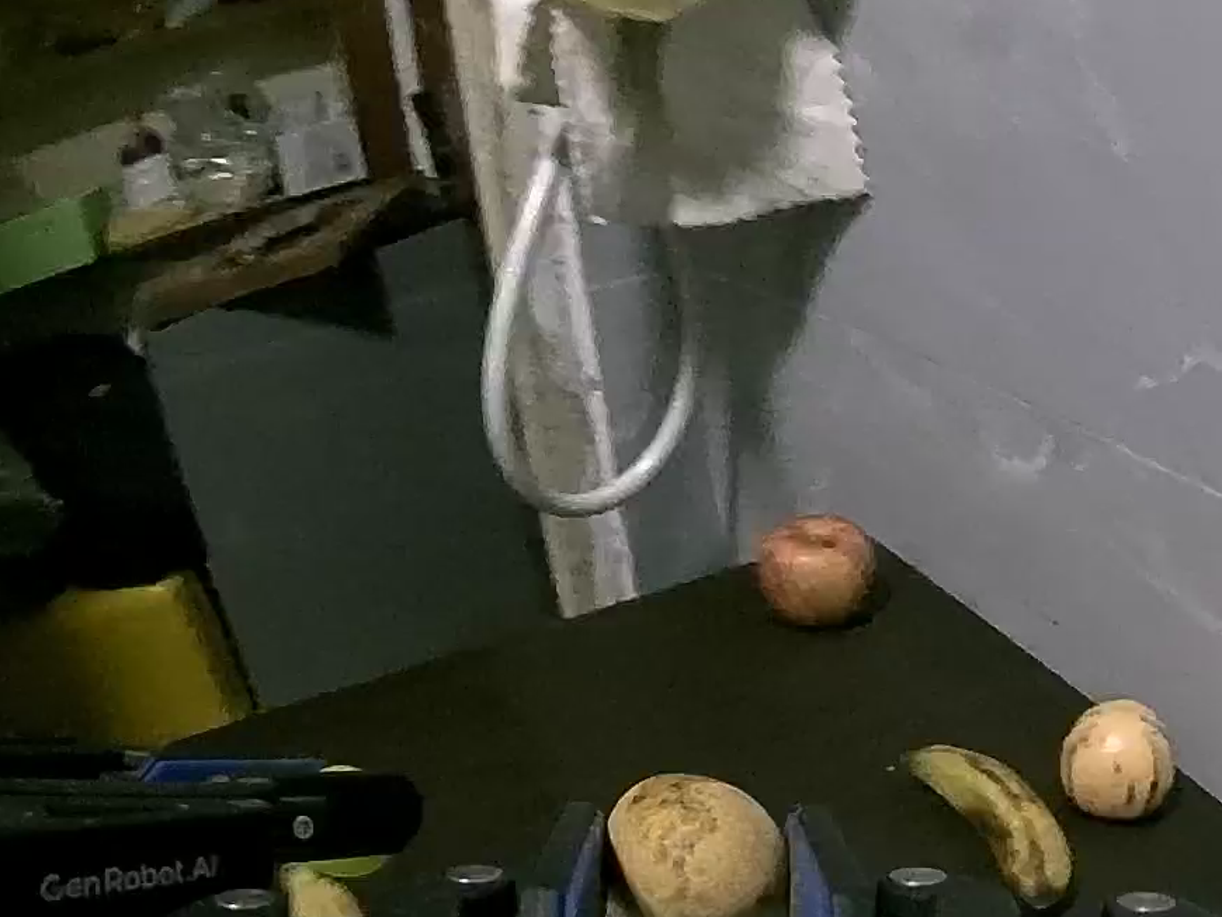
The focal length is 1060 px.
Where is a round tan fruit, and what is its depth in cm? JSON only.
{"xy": [703, 853], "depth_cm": 13.6}
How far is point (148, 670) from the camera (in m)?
1.646
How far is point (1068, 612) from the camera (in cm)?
52.7
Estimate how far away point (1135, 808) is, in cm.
42.8
